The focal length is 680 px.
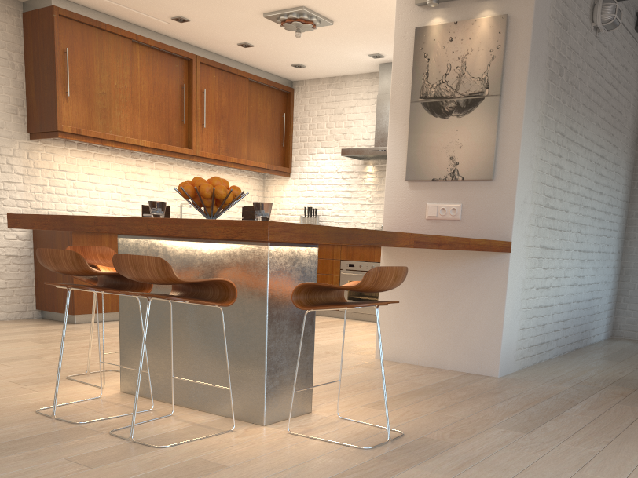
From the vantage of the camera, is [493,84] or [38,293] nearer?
[493,84]

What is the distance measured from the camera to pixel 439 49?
16.2ft

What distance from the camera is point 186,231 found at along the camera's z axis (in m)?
2.82

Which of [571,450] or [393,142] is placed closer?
[571,450]

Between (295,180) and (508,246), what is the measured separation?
489 cm

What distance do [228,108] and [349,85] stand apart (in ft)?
4.89

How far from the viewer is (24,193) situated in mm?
6674

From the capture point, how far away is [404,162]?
5093 millimetres

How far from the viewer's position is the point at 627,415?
141 inches

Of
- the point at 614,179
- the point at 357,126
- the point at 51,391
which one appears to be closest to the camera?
the point at 51,391

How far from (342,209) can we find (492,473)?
631 centimetres

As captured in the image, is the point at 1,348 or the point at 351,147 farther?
the point at 351,147

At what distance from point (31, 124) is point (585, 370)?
5.30m

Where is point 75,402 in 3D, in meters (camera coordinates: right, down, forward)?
(-1.23, 0.81, 3.39)

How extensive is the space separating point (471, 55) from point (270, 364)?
8.93 ft

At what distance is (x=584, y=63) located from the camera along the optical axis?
5567 mm

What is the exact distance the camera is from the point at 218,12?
6682 millimetres

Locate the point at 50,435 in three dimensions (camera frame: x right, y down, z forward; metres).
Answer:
(-1.13, 0.82, 2.82)

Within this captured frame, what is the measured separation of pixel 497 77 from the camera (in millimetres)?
4693

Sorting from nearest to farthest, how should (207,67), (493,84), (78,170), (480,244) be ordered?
(480,244) → (493,84) → (78,170) → (207,67)

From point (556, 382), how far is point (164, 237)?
274cm

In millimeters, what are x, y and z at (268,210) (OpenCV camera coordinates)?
(-227, -120, 3195)

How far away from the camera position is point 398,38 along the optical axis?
516cm
